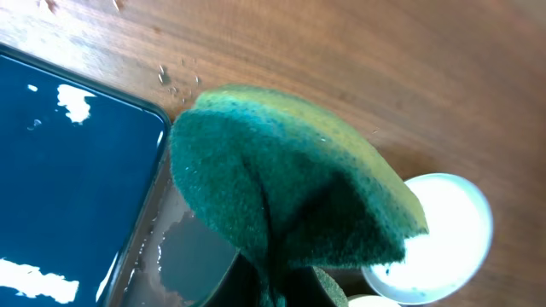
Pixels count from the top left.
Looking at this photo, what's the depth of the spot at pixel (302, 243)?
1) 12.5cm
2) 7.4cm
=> 2
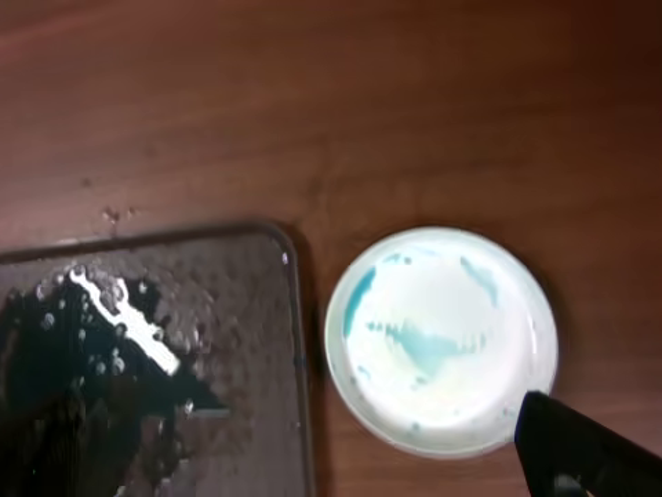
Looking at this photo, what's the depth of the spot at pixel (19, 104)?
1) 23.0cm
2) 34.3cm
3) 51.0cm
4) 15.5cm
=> 3
